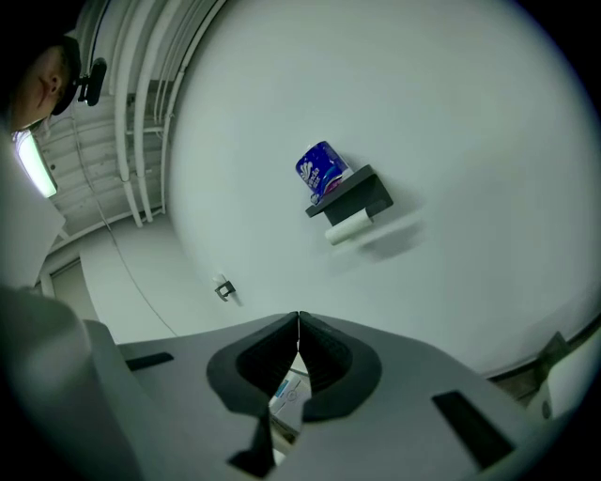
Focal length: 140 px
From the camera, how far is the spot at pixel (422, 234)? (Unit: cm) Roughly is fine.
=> That's 28 cm.
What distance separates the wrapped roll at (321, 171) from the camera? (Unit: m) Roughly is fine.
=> 0.27 m, roughly.
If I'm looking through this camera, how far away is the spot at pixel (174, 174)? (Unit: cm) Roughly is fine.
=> I'd estimate 108 cm.
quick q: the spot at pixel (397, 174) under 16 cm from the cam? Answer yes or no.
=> No.
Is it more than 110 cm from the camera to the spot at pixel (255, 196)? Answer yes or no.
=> No.
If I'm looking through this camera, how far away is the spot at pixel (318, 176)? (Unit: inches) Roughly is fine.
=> I'd say 11 in.
